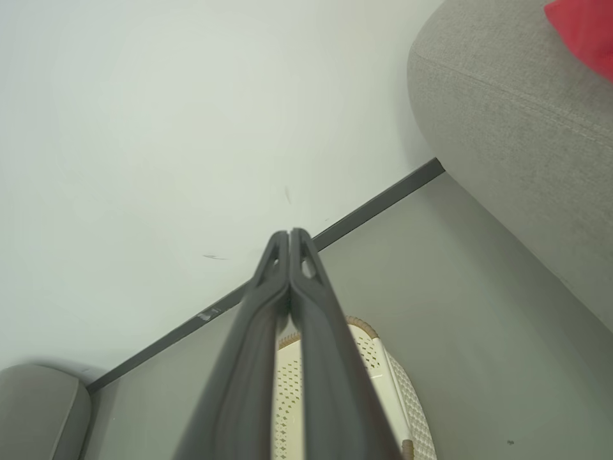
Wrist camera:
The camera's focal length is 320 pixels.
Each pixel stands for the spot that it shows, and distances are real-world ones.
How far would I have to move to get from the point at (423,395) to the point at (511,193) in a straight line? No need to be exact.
About 13 inches apart.

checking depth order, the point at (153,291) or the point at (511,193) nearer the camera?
The point at (511,193) is closer to the camera.

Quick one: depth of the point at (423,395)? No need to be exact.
I'd say 19 inches.

